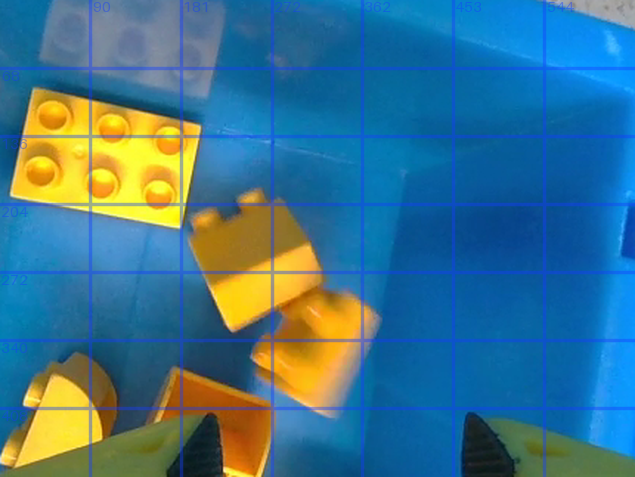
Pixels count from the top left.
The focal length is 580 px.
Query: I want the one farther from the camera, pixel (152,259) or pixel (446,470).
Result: pixel (152,259)
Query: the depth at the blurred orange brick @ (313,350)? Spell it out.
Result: sixteen centimetres
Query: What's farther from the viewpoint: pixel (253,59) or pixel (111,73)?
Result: pixel (111,73)
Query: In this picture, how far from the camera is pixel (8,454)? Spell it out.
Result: fifteen centimetres
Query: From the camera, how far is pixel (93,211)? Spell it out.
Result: seventeen centimetres
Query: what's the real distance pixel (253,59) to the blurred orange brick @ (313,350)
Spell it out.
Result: eight centimetres
